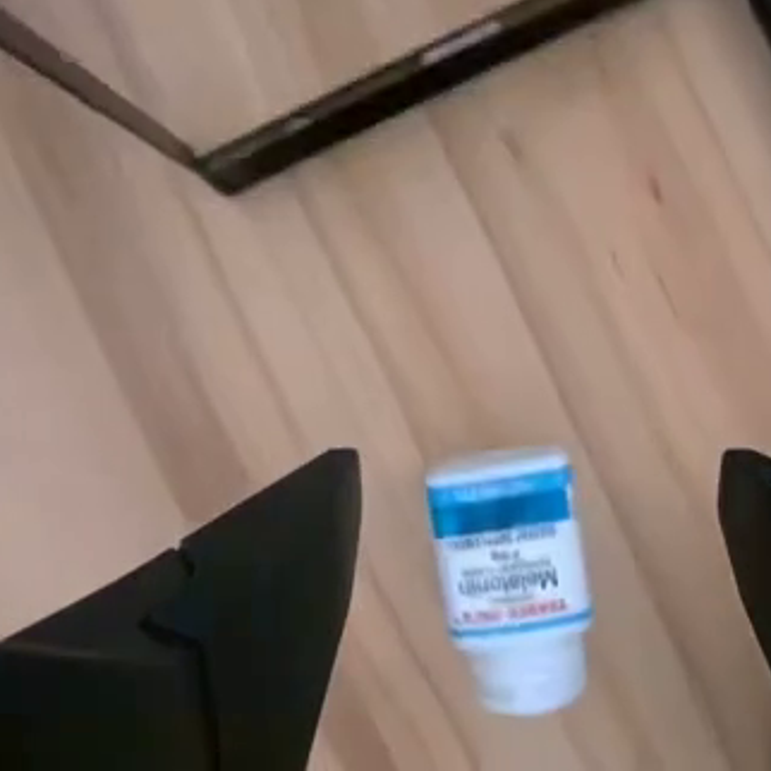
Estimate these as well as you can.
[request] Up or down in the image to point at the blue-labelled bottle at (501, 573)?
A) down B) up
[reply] A
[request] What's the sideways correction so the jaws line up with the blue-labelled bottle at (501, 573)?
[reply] 0.1 inches to the left.
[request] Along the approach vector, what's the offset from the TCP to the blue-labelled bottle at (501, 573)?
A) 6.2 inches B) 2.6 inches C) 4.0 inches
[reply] C
